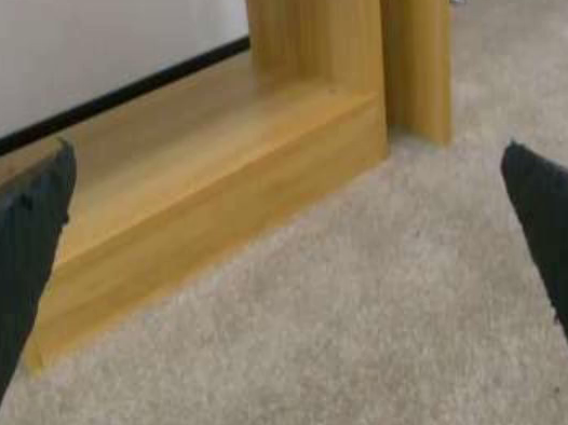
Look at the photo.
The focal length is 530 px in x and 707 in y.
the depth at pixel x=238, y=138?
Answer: 79 centimeters
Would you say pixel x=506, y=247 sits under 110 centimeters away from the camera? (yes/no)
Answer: Yes
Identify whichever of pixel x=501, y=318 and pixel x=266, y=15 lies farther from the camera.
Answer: Pixel x=266, y=15
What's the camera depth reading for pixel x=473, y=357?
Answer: 55 centimeters
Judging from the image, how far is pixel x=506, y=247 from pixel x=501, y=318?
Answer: 11 centimeters
